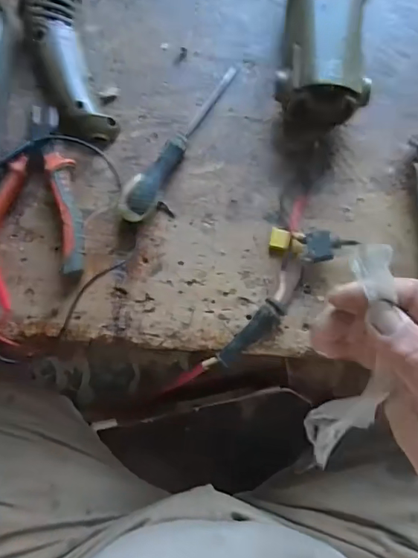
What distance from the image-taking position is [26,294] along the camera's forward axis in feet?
1.325

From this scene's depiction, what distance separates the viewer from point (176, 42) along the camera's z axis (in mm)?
463

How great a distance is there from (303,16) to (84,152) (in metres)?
0.229

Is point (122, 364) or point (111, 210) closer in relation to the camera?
point (111, 210)

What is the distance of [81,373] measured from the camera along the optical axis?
1098 millimetres

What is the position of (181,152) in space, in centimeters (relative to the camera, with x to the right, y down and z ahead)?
(-2.4, -11.3, 42.2)

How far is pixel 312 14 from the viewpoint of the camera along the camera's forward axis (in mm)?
406

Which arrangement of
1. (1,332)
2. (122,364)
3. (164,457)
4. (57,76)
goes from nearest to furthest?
(1,332) < (57,76) < (164,457) < (122,364)

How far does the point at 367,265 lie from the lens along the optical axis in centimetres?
25.7

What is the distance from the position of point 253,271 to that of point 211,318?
5.4 centimetres

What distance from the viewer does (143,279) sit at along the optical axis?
0.411 meters

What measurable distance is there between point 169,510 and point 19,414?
16.9cm

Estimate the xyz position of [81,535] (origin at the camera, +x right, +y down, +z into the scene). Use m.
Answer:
(-0.119, 0.239, 0.459)

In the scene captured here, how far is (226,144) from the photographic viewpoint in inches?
17.18

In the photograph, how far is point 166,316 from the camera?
0.403 metres

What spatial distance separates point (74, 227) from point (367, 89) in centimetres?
27.4

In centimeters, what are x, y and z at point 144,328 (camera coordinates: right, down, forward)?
(-5.4, 4.1, 40.1)

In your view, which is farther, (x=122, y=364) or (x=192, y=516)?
(x=122, y=364)

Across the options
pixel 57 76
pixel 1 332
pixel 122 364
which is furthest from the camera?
pixel 122 364

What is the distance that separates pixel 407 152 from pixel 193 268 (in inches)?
8.76

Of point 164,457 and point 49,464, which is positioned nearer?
point 49,464

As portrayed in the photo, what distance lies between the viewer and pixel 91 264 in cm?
41.0

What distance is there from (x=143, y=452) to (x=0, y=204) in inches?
14.62
